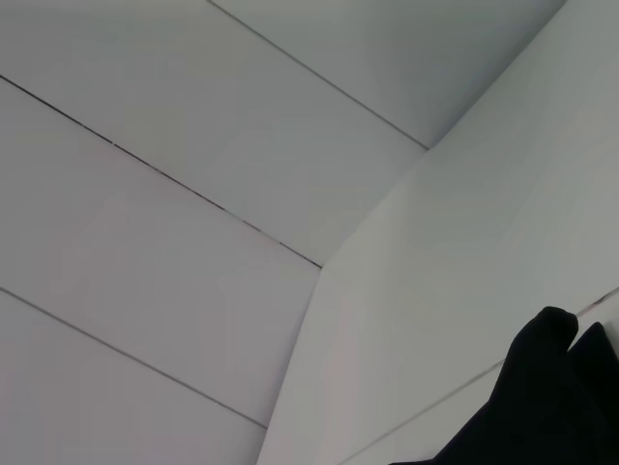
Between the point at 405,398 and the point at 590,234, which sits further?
the point at 405,398

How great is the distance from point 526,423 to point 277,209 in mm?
853

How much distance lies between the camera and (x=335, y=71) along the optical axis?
39.94 inches

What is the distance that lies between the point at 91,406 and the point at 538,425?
0.754m

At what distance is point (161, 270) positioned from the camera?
112.4cm

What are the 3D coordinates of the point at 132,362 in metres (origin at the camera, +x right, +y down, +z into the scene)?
(-0.315, 0.221, 1.017)

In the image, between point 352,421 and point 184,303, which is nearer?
point 352,421

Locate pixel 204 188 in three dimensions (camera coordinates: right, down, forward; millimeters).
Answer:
(-229, -95, 1211)

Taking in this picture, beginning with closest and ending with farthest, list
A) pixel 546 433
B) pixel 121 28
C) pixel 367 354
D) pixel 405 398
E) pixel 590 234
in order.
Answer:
1. pixel 546 433
2. pixel 590 234
3. pixel 405 398
4. pixel 367 354
5. pixel 121 28

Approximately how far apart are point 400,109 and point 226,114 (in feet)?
1.061

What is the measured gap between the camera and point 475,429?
18.77 inches

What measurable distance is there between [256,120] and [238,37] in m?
0.158

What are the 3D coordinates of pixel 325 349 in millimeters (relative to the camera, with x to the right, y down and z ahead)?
(17, 195, 998)

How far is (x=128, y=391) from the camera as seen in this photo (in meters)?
0.990

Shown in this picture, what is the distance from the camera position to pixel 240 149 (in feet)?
3.759

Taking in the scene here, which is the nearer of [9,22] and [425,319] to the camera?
[425,319]

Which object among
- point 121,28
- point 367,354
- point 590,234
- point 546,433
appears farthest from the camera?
point 121,28

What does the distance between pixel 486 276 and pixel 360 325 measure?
0.308m

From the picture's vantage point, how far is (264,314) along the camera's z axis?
3.927 feet

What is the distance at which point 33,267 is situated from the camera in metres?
1.012

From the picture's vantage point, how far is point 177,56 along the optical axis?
1041 millimetres

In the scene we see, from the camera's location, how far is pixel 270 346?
1.167 meters

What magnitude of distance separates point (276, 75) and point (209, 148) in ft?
0.701
